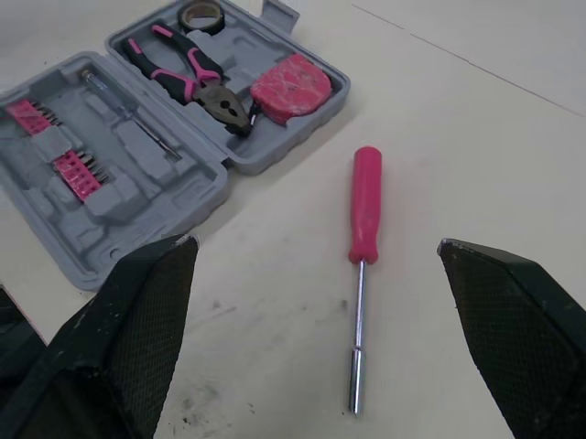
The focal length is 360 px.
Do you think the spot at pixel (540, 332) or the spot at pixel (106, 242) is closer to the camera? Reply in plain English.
Of the spot at pixel (540, 332) and the spot at pixel (106, 242), the lower depth value goes to the spot at pixel (540, 332).
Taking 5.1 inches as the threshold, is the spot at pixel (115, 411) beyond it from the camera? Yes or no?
No
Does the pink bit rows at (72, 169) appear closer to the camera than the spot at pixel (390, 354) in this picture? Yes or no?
No
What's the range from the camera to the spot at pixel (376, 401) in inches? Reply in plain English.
The spot at pixel (376, 401) sits 7.6 inches from the camera.
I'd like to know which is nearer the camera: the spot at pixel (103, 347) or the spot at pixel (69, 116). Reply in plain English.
Depth-wise, of the spot at pixel (103, 347) and the spot at pixel (69, 116), the nearer is the spot at pixel (103, 347).
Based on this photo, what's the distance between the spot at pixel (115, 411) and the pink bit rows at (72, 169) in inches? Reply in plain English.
The estimated distance from the pink bit rows at (72, 169) to the spot at pixel (115, 411) is 9.5 inches.
